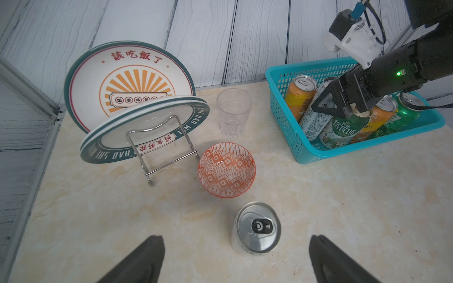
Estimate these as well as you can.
Q: Which of right or left would make the claim 'the green-and-cream can seen at (343, 132) isn't on the gripper's ___' the truth, judging by the camera view?
A) right B) left
A: B)
Q: With only the camera's flash as light, would the green-and-cream can seen at (343, 132) receive less flash light than the slim white can seen at (255, 227)?
A) no B) yes
A: B)
Q: With view-space z negative in front of the camera, would the slim white can seen at (255, 227) or the green-and-cream can seen at (343, 132) have a z of greater magnitude? Choose the green-and-cream can seen at (343, 132) or the slim white can seen at (255, 227).
A) the slim white can B) the green-and-cream can
A: B)
Q: After mirroring the image left-to-right, would the slim white can seen at (255, 227) sit to the right or left of the green-and-cream can seen at (343, 132)?
A) right B) left
A: A)
